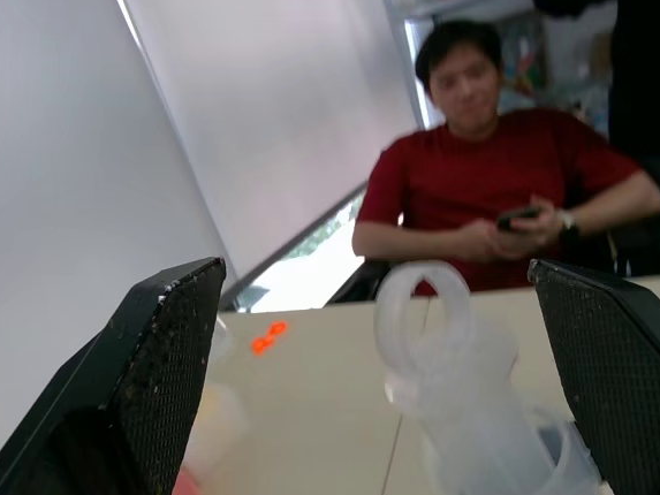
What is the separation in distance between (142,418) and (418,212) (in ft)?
3.371

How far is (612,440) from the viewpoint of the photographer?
0.073m

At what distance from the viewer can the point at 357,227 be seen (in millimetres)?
1085

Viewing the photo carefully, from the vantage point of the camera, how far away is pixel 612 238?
86.6cm

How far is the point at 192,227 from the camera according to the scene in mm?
940

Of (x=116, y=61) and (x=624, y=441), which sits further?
(x=116, y=61)

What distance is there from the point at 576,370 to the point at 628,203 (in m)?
0.952

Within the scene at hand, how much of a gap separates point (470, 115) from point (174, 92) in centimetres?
62.1

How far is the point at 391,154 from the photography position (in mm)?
1085

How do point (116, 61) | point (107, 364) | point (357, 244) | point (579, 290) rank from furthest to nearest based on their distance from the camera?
point (357, 244) > point (116, 61) > point (579, 290) > point (107, 364)

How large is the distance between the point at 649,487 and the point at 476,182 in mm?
974

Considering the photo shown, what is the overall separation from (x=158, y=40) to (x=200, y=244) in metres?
0.423

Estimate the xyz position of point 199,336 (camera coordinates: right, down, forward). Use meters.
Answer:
(-0.025, 0.017, 0.086)

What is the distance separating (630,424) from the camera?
7.0 cm

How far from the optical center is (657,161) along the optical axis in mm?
910

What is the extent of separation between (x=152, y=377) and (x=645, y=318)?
0.076 m

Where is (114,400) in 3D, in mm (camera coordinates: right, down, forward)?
(-28, 20, 59)

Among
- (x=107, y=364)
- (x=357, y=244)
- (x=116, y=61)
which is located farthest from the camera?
(x=357, y=244)

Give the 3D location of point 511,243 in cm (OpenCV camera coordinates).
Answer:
(34.5, -0.8, 85.1)

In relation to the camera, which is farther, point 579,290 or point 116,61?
point 116,61

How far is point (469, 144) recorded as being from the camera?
3.295ft

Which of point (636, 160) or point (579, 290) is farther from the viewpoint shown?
point (636, 160)

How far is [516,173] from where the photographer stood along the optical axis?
962 mm
